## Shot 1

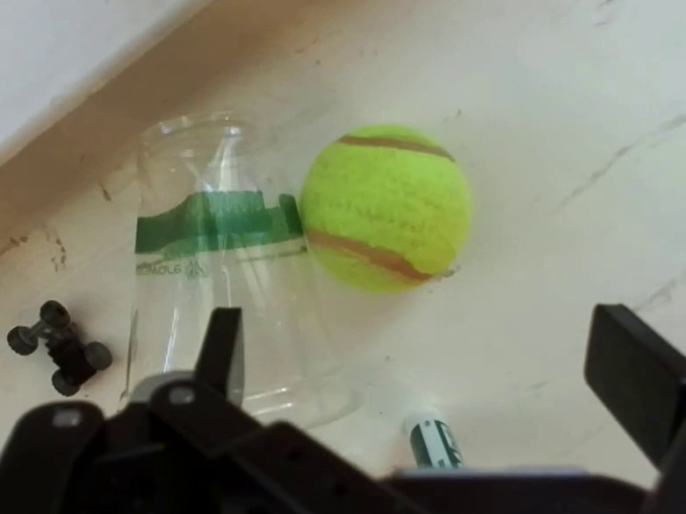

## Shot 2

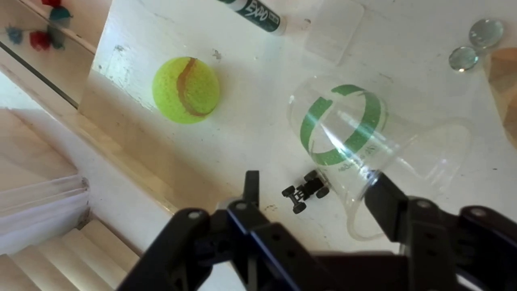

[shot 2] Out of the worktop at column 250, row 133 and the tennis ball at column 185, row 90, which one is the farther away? The worktop.
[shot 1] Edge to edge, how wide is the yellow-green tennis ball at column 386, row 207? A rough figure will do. 58 millimetres.
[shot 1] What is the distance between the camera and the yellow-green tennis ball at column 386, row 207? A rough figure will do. 210 millimetres.
